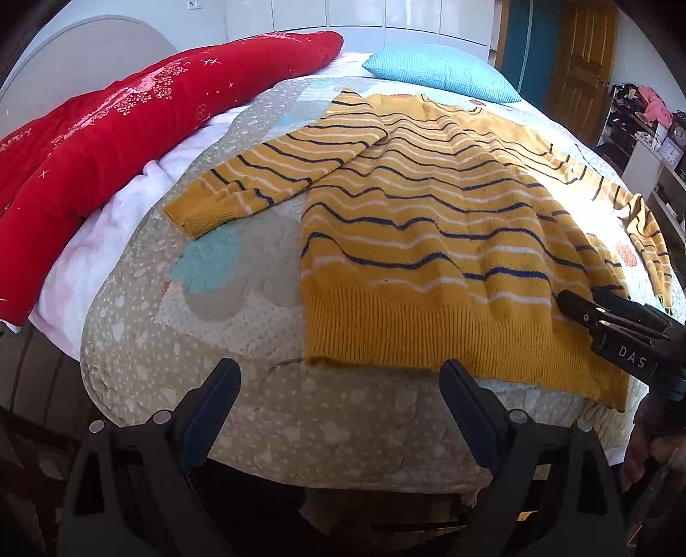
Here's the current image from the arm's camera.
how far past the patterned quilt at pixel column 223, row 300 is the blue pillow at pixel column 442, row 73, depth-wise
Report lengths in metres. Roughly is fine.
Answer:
0.30 m.
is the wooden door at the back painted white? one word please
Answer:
no
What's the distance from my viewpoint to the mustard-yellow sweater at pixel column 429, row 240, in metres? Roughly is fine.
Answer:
0.18 m.
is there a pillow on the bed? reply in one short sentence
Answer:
yes, there's a pillow near the far end of the bed.
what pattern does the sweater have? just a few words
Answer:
navy and whitish stripes
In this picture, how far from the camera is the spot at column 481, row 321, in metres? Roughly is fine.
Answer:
0.14 m.
